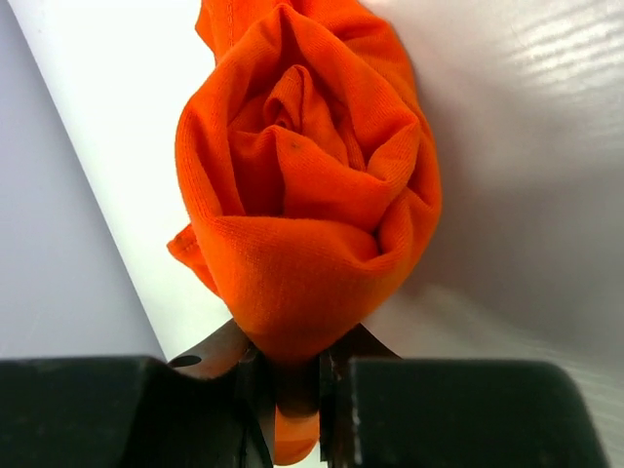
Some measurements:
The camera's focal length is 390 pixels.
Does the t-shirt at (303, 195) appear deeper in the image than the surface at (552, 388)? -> yes
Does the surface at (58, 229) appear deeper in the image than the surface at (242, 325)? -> yes
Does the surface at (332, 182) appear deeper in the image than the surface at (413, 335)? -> no
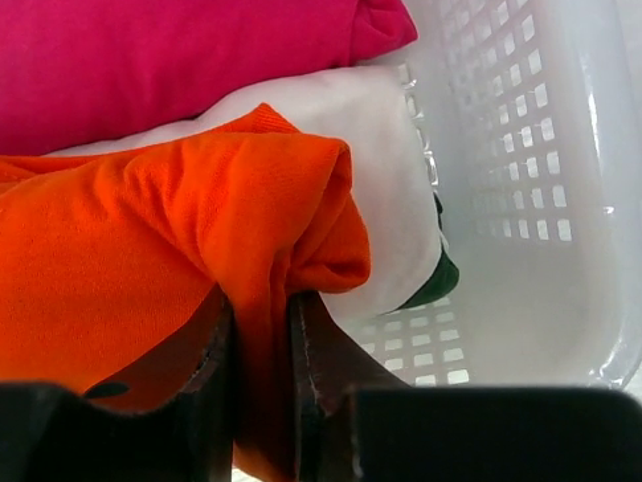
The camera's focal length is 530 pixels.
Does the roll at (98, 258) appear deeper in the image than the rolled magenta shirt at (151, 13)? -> no
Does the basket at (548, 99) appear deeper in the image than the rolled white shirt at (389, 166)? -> no
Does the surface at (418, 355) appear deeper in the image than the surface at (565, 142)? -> yes
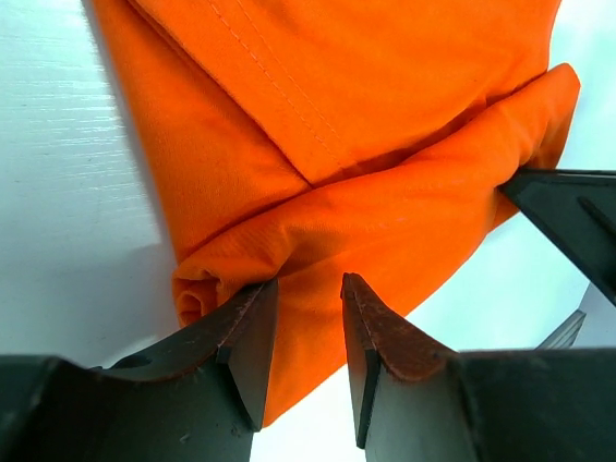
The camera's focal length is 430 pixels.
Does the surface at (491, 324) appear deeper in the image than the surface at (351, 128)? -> yes
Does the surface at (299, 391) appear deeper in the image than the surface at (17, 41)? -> yes
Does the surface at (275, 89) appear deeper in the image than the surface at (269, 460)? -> no
